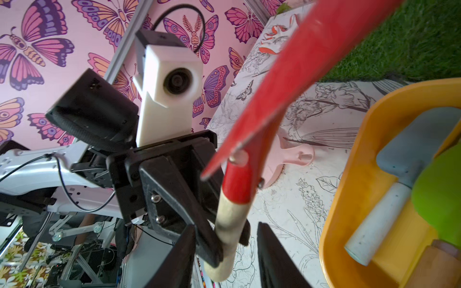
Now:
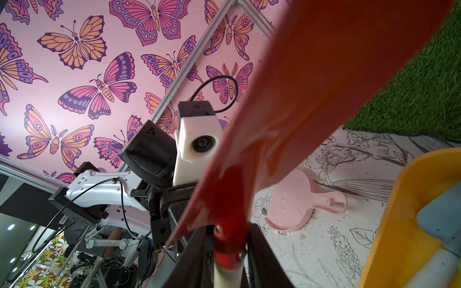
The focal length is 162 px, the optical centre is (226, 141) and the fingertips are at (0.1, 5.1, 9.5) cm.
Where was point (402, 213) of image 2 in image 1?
[364, 156]
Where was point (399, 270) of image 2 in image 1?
[359, 208]
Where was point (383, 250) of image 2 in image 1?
[347, 191]
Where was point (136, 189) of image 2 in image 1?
[78, 162]
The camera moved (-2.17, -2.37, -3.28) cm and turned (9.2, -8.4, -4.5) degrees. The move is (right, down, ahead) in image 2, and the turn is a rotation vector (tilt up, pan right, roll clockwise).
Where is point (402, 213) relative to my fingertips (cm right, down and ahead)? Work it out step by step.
Same point in image 1: (364, 156)
Lens distortion: small
Corrected for the turn = (364, 156) rotated by (-9.2, 8.4, 4.5) degrees = (415, 202)
Disparity in x = 415 − 402 = 13 px
Pixels from centre = 415 − 226 = 189 px
Depth = (focal length × move right − pixels from centre × move ahead) / disparity = (162 × (-2.17) − 189 × (-3.28)) / 13 = (-351.54 − (-619.92)) / 13 = 268.38 / 13 = 20.6 cm
Right of the camera ≈ 22.4 cm
Down from the camera ≈ 8.6 cm
From the fingertips = (right, down, depth) − fingertips = (22.4, 8.6, 20.6) − (0.1, 5.1, 9.5) = (22.3, 3.5, 11.1) cm
Between the fingers? no
